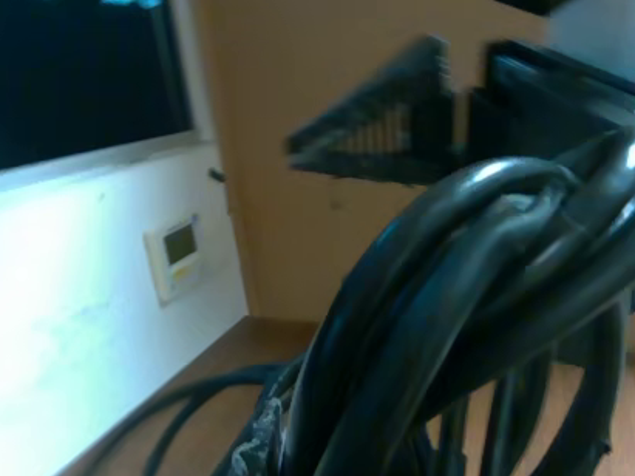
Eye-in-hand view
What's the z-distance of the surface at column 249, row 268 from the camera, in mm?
1058 mm
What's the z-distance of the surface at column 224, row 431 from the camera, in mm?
719 mm
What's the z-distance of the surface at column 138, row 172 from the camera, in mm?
805 mm
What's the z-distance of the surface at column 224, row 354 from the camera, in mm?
934 mm
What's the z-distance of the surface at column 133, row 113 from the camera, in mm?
858 mm
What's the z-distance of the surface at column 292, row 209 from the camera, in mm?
969 mm
